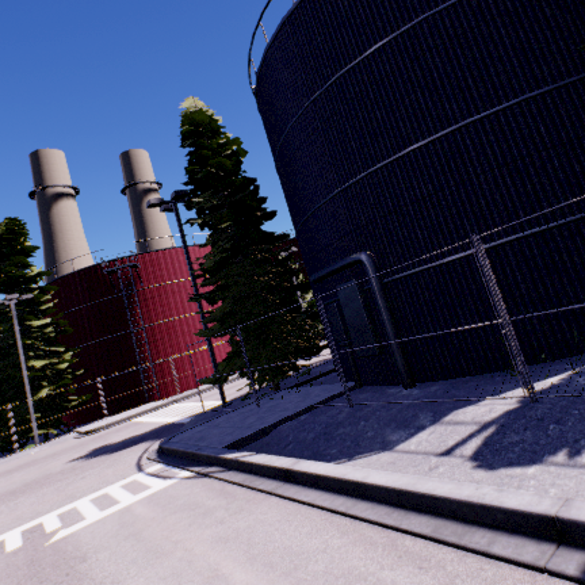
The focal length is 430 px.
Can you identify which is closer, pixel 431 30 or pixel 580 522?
pixel 580 522

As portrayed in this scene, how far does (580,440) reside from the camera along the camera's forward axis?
19.7 feet

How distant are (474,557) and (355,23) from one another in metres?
12.4

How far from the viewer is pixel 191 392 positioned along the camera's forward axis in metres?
36.1

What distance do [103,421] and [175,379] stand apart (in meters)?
5.87

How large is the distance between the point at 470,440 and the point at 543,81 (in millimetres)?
8229

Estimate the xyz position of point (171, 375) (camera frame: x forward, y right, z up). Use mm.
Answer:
(38007, -9670, -6524)

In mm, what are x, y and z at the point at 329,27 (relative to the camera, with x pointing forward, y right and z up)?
(12056, 1111, 7947)

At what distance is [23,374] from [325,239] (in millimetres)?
27014

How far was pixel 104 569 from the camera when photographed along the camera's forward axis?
7.54m

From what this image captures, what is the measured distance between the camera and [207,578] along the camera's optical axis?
237 inches

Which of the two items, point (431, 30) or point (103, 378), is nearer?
point (431, 30)

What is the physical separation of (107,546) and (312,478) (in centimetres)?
381

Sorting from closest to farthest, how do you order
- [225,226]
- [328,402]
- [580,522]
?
[580,522] < [328,402] < [225,226]

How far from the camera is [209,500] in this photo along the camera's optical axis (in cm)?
900

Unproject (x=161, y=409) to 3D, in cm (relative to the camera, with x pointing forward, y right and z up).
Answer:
(3059, -829, -738)

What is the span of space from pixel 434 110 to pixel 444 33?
6.50 feet

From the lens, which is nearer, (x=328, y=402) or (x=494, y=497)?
(x=494, y=497)

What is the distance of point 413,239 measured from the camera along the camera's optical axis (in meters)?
11.3

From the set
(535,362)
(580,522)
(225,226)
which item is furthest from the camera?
(225,226)

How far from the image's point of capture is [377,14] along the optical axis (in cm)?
1096

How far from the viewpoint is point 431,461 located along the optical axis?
297 inches

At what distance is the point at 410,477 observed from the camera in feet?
19.6
